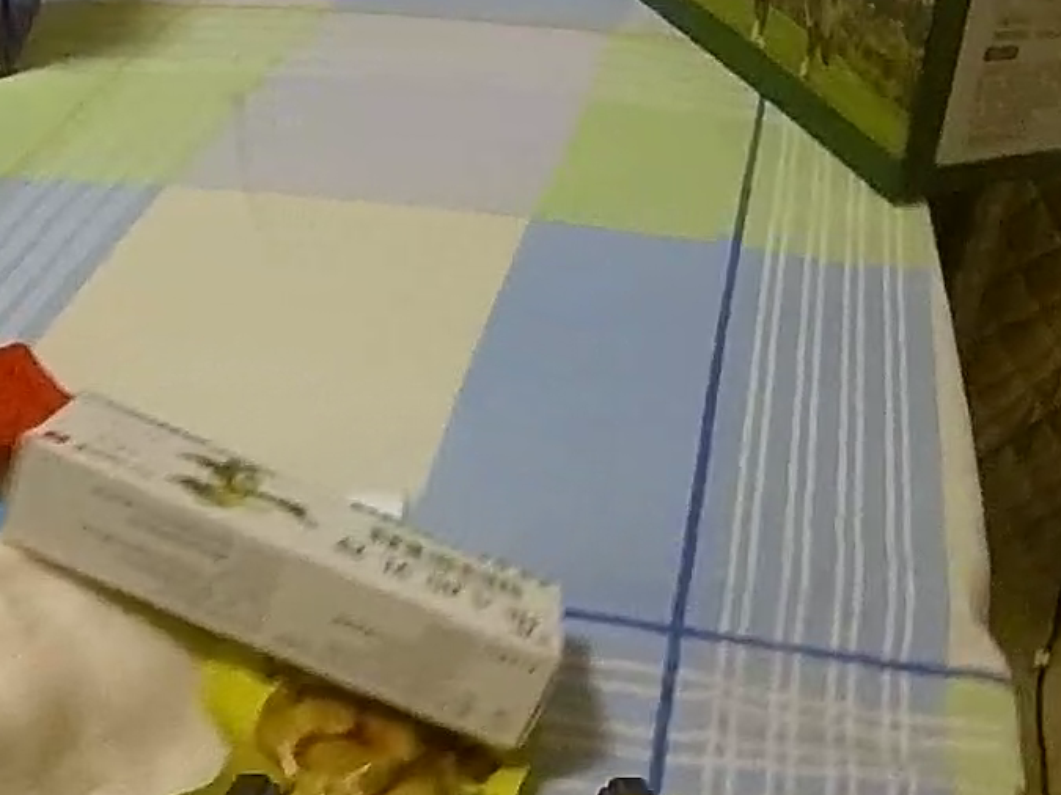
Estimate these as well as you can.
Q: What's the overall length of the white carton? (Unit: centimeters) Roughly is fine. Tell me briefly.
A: close to 13 cm
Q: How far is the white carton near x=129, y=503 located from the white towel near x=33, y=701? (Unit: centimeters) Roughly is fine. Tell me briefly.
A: Straight line: 5 cm.
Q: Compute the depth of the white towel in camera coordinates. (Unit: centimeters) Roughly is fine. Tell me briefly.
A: Maybe 24 cm.
